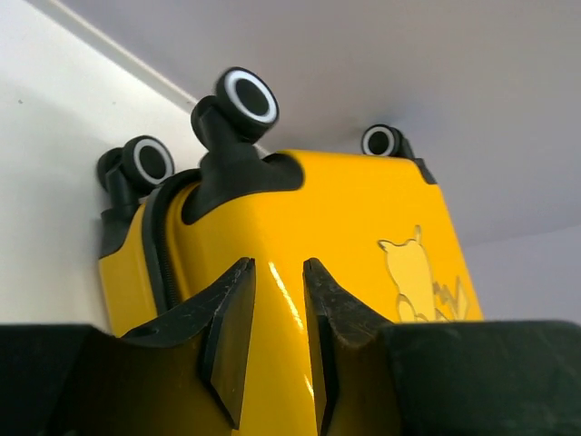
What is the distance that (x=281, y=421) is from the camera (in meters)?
0.193

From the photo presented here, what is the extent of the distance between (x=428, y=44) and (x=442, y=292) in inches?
11.16

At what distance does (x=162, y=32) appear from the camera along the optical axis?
1.305 ft

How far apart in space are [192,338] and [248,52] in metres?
0.421

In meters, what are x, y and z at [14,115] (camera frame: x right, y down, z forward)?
(-0.237, -0.090, 0.298)

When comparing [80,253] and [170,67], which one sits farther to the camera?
[170,67]

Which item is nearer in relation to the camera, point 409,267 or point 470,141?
point 409,267

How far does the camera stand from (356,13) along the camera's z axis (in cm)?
37.6

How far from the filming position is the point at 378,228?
1.033ft

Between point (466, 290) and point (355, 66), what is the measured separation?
1.010 feet

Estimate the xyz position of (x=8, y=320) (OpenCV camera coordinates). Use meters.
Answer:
(-0.208, 0.072, 0.256)

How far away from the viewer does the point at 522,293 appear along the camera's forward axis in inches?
32.41

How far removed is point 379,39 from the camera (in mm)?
404

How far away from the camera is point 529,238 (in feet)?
2.801

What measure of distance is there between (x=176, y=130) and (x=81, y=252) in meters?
0.197

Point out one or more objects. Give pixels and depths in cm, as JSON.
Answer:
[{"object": "caster wheel", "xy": [247, 99], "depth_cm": 25.8}]

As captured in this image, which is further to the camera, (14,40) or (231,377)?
(14,40)

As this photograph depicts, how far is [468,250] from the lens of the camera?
36.81 inches
